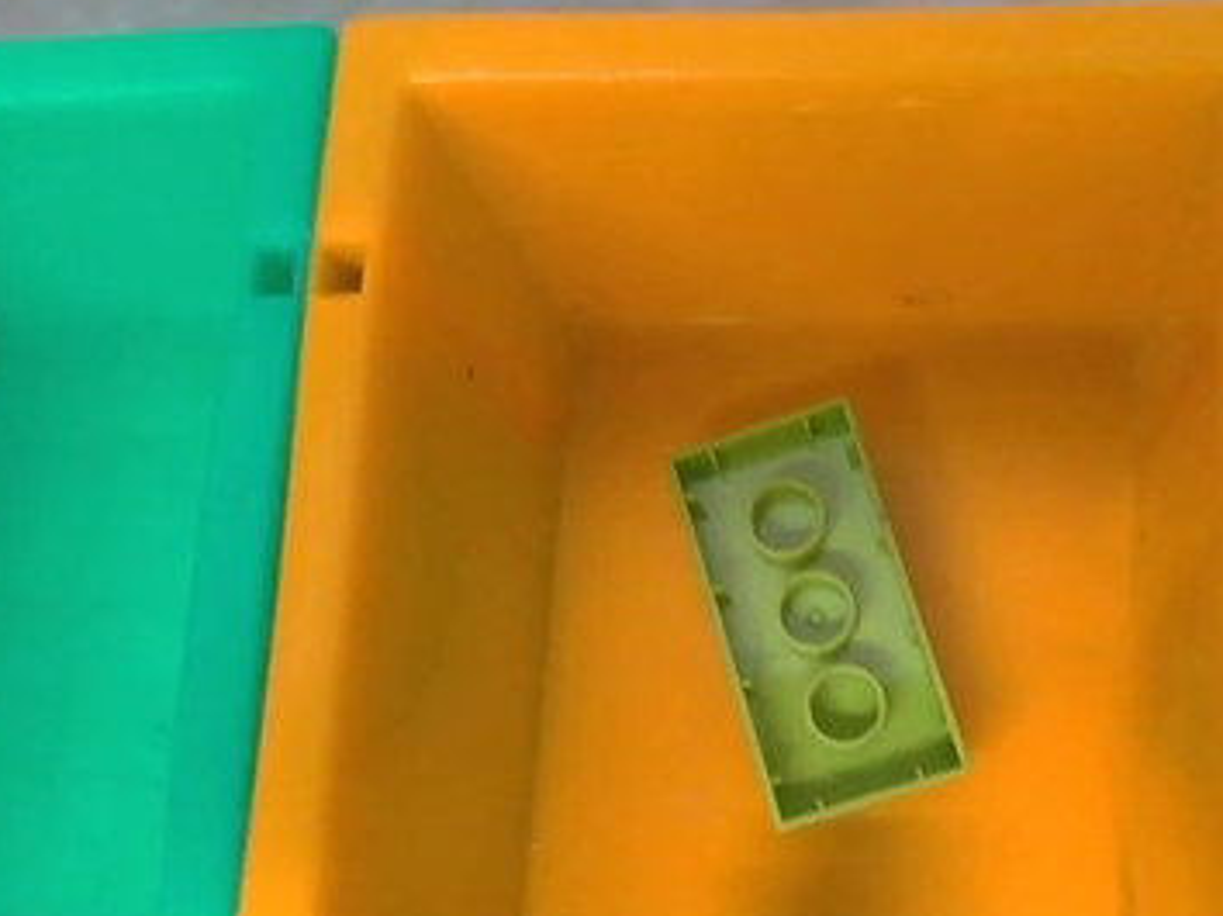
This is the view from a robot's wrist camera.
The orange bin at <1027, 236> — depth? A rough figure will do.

About 20 centimetres

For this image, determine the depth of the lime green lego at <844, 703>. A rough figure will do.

About 22 centimetres

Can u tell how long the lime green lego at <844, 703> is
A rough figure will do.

About 6 centimetres

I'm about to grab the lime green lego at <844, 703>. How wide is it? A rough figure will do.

About 3 centimetres

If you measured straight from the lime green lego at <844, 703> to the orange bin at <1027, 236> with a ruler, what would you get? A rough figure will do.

About 8 centimetres

